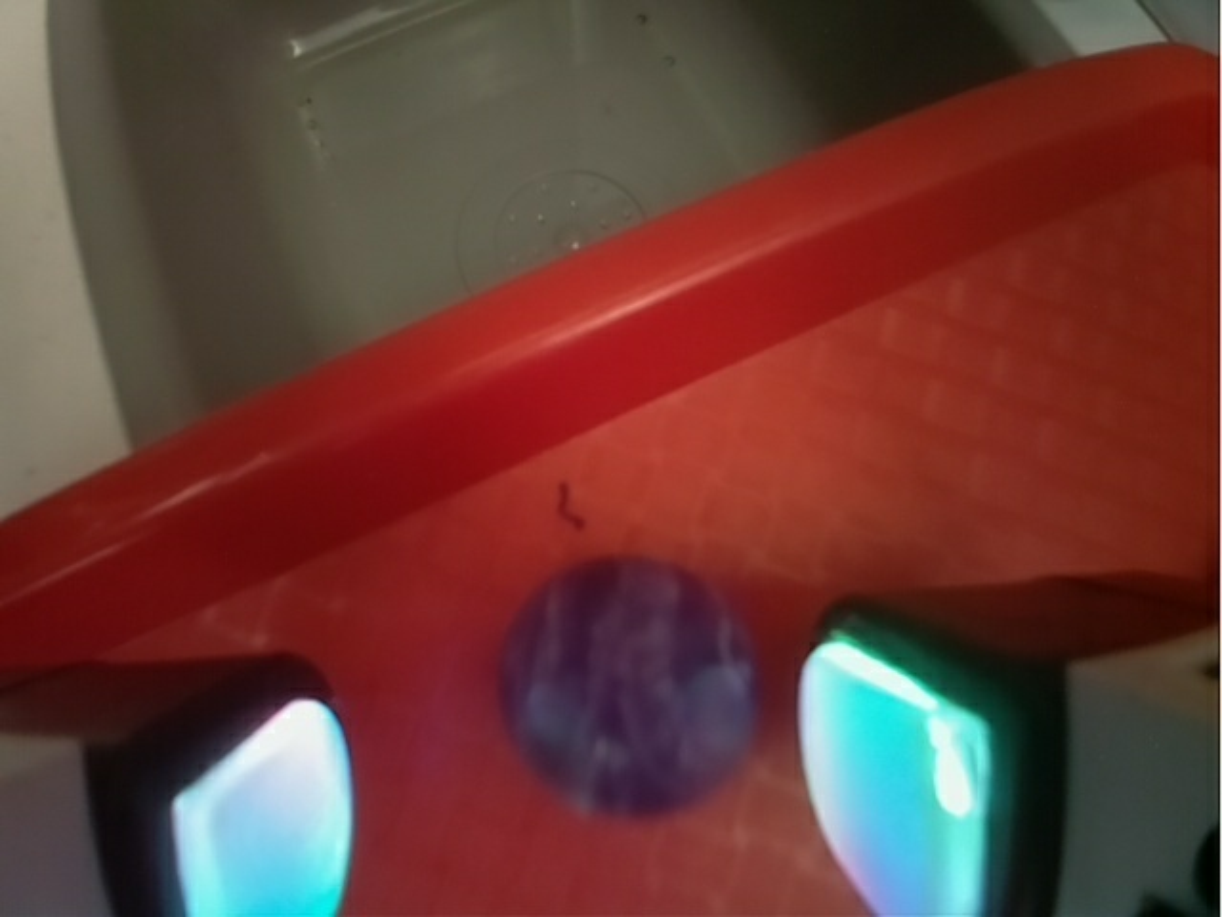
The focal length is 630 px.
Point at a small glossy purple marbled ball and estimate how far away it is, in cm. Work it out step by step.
Location: (625, 667)
Edge pixels: (501, 685), (755, 685)
Size in the image = 755 - 501 = 254 px
Physical size ≈ 2.4 cm
Distance = focal length × physical size / size in the image = 630 × 2.4 / 254 = 6.0 cm
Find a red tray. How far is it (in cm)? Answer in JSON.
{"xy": [913, 358], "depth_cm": 8.4}
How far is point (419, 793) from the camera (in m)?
0.072
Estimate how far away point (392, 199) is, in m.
0.153
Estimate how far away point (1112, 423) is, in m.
0.081
